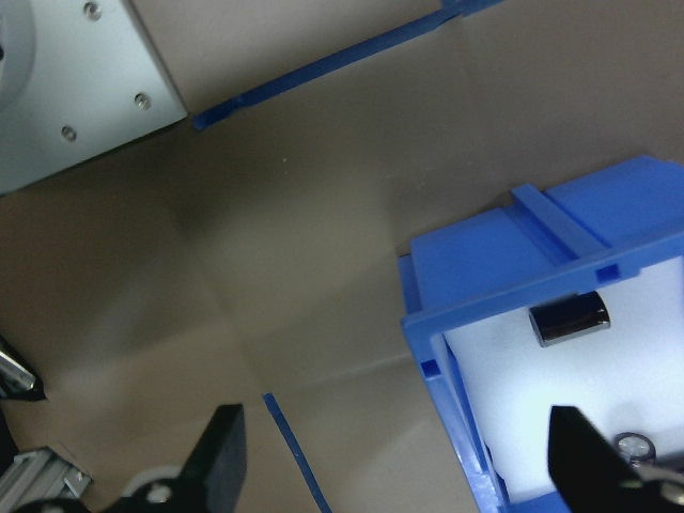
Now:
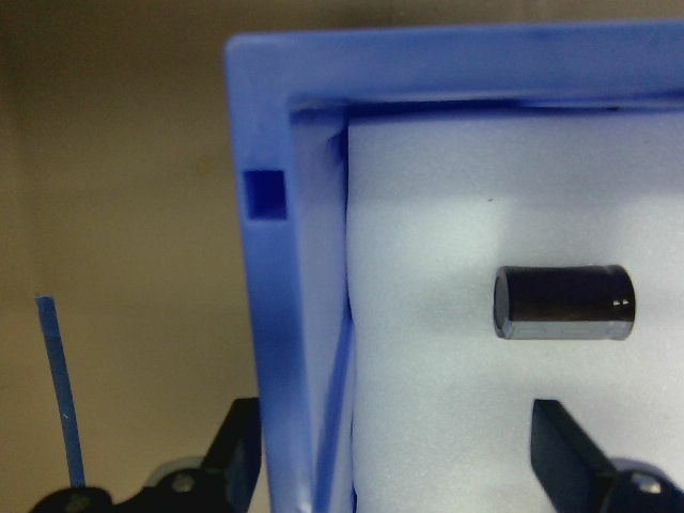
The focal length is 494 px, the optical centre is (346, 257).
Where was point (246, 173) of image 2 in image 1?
[421, 363]
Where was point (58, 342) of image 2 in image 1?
[281, 416]
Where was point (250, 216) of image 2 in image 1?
[427, 377]
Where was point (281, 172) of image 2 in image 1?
[434, 360]
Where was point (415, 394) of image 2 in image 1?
[502, 381]
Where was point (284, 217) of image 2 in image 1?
[440, 373]
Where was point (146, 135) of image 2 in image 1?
[300, 291]
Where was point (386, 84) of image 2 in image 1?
[464, 323]
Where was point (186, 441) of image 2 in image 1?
[373, 447]
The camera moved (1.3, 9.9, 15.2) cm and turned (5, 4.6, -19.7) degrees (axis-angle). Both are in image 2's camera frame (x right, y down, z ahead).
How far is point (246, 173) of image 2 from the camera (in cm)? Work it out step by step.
Match in image 1: (421, 363)
Lens distortion: small
Without the rotation = (421, 363) rotated by (-5, -4.6, 19.7) degrees = (335, 420)
Shift in y = 420 - 173 = 247 px
Pixels from centre = 420 - 257 = 163 px
Depth = (focal length * move down - pixels from centre * move ahead) / shift = (494 * 9.9 - 163 * 15.2) / 247 = (4890.6 - 2477.6) / 247 = 2413 / 247 = 9.8 cm
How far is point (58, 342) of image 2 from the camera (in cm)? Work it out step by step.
Match in image 1: (281, 416)
Lens distortion: small
Without the rotation = (281, 416) rotated by (-5, -4.6, 19.7) degrees = (178, 427)
Shift in x = 178 - 58 = 120 px
Pixels from centre = 178 - 346 = -168 px
Depth = (focal length * move right - pixels from centre * move ahead) / shift = (494 * 1.3 - (-168) * 15.2) / 120 = (642.2 - (-2553.6)) / 120 = 3195.8 / 120 = 26.6 cm
